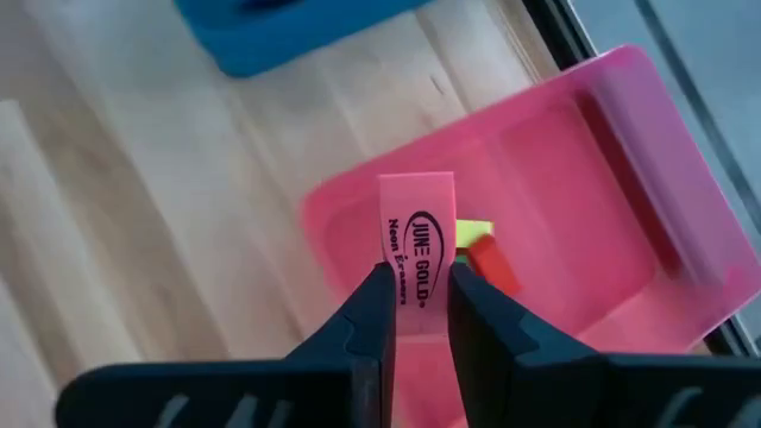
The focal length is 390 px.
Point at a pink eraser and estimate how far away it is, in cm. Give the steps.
Pixel: (419, 226)
Opposite edges: (416, 174), (424, 334)
Size in pixels = √((424 - 416)² + (334 - 174)²) = 160 px
Physical size ≈ 4.3 cm
Depth = focal length · physical size / size in pixels = 390 · 4.3 / 160 = 10.5 cm
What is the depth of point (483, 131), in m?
0.29
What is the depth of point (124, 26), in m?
0.25
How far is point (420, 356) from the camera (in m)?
0.26
